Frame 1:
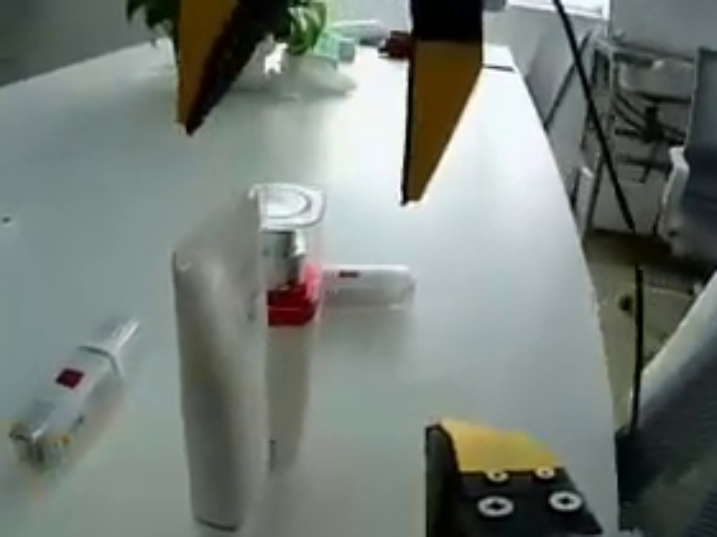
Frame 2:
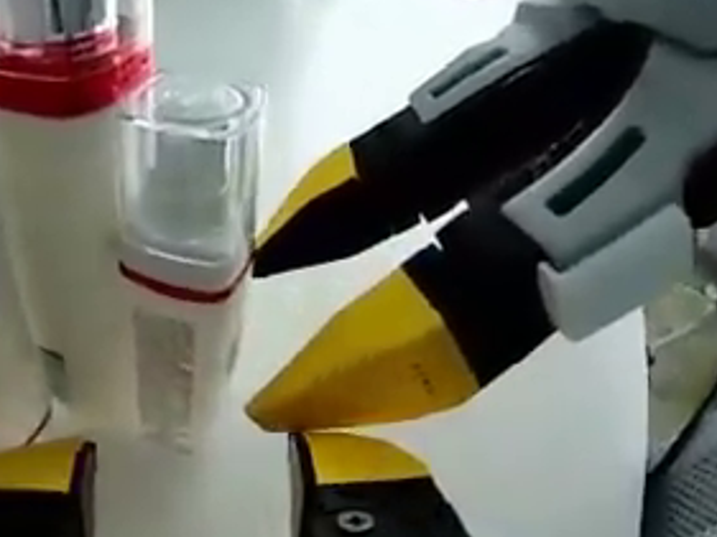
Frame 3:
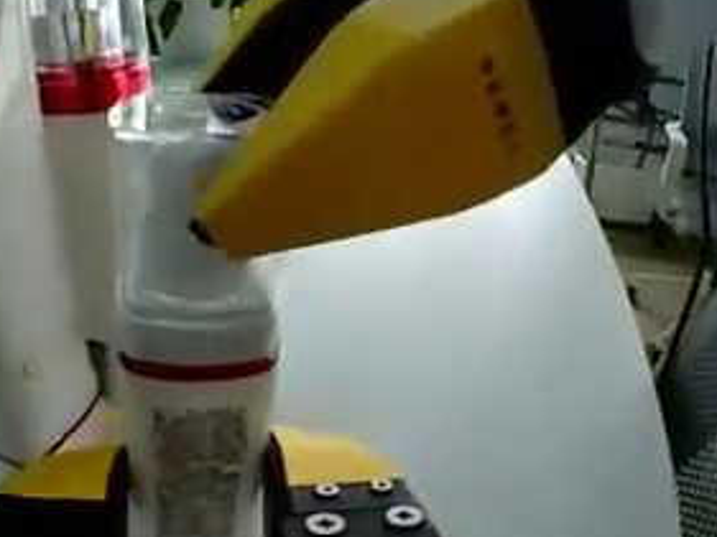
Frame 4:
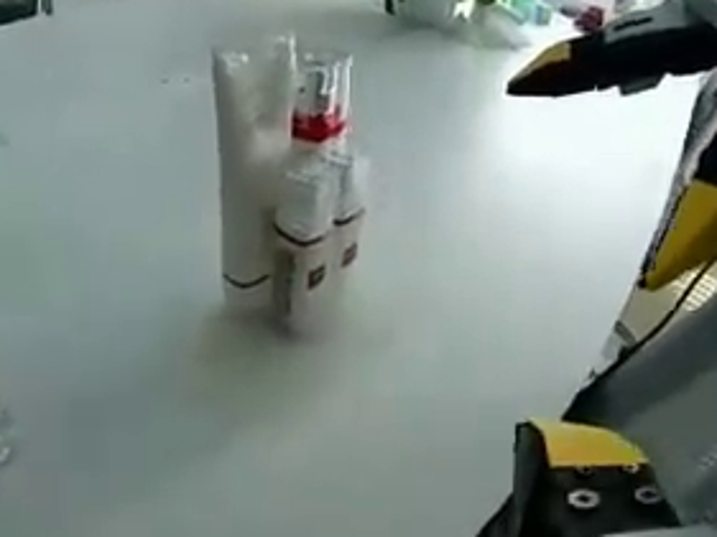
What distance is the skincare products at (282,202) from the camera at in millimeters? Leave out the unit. 296
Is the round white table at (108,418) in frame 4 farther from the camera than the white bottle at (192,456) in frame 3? Yes.
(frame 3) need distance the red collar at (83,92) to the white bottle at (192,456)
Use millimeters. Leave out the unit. 95
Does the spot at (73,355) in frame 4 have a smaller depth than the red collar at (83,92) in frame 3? No.
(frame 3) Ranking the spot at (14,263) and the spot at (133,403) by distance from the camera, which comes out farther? spot at (14,263)
